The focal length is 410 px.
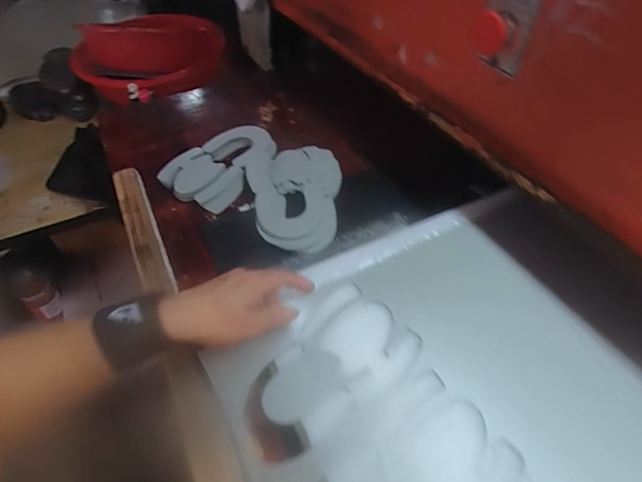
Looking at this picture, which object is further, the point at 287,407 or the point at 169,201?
the point at 169,201

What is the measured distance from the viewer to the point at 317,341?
0.397m

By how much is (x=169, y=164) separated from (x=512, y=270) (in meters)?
0.498

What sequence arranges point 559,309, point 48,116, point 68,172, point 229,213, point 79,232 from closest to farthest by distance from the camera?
point 559,309
point 229,213
point 68,172
point 48,116
point 79,232

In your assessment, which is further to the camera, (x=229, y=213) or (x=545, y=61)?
(x=229, y=213)

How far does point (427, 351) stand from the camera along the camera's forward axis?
0.387 metres

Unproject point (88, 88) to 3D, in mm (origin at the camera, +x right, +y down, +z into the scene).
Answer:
(-583, -381, 1017)

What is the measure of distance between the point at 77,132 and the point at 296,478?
106.3 centimetres

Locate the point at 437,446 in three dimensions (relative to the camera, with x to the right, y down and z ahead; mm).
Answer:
(93, 165, 331)

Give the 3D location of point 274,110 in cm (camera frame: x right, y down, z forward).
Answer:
(-8.5, -23.9, 74.9)

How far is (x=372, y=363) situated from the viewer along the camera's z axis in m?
0.384

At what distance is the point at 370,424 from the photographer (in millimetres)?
346

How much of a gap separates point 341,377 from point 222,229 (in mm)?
291

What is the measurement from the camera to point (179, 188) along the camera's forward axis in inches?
22.93

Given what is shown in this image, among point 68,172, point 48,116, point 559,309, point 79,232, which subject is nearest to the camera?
point 559,309

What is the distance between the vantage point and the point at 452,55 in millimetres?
494

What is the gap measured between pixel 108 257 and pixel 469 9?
1.251 meters

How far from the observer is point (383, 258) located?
461mm

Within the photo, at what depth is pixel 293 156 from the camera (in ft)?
2.100

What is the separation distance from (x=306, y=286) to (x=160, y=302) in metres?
0.139

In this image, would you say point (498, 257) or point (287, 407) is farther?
point (498, 257)

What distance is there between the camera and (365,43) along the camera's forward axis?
1.954ft

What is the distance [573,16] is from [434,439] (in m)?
0.369
